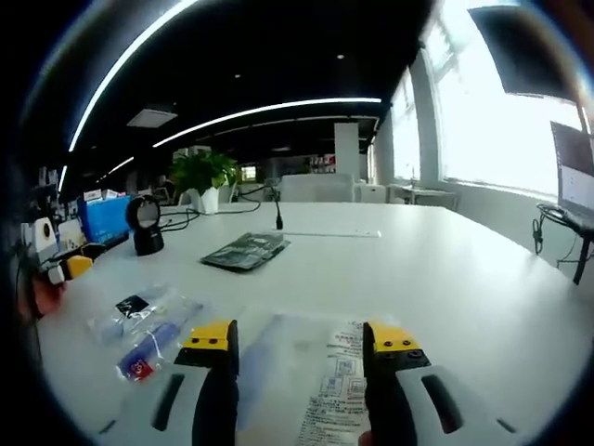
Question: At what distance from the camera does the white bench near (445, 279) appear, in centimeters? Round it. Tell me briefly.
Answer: Roughly 24 cm.

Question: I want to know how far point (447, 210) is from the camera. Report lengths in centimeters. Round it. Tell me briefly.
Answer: Maybe 75 cm.

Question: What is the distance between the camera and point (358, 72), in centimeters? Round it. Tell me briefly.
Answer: 249 cm or so.

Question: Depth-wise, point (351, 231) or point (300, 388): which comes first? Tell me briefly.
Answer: Point (300, 388), by the look of it.

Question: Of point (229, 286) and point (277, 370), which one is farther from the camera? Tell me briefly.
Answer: Point (229, 286), it's more distant.

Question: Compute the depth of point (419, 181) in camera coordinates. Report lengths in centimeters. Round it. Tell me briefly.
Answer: Its depth is about 227 cm.

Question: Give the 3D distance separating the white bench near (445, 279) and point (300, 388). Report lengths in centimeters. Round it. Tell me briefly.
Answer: About 25 cm, straight-line.

